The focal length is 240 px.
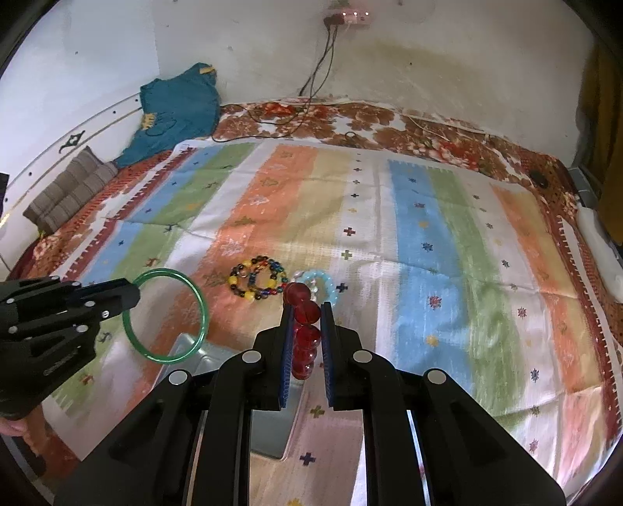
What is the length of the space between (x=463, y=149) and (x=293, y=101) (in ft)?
2.271

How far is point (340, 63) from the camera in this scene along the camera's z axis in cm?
70.1

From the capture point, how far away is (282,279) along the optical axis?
342 millimetres

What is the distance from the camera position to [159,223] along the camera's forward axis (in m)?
0.429

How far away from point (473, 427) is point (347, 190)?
493 mm

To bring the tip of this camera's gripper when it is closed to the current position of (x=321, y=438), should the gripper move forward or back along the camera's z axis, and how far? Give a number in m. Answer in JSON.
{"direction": "forward", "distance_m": 0.066}

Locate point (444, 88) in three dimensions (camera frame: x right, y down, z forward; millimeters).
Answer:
(512, -637, 648)

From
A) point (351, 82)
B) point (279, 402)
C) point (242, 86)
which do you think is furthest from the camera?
point (242, 86)

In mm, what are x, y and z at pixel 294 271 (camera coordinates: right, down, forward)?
(-24, 25, 356)

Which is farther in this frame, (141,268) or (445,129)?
(445,129)

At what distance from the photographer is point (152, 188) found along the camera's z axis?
54.2cm

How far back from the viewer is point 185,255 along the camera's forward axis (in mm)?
372

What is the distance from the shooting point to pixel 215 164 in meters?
0.592

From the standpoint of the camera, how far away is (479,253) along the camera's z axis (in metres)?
0.377

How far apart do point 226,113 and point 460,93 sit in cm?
96.2

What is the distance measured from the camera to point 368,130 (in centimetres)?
71.6

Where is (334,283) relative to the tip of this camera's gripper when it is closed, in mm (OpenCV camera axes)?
(33, 5, 210)

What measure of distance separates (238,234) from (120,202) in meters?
0.438

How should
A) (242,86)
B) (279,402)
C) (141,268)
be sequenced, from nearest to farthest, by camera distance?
(279,402), (141,268), (242,86)

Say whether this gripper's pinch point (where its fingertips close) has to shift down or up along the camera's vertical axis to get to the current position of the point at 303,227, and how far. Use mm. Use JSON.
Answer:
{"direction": "up", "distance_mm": 84}

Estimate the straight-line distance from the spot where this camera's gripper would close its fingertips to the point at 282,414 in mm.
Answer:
163

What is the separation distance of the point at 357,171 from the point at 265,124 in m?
0.448

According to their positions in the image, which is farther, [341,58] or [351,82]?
[351,82]

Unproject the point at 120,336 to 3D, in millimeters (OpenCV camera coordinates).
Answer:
(-281, 122, 256)

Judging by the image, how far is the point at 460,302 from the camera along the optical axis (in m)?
0.308

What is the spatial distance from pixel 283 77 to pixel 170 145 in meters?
0.531

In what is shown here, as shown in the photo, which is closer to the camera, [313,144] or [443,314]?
[443,314]
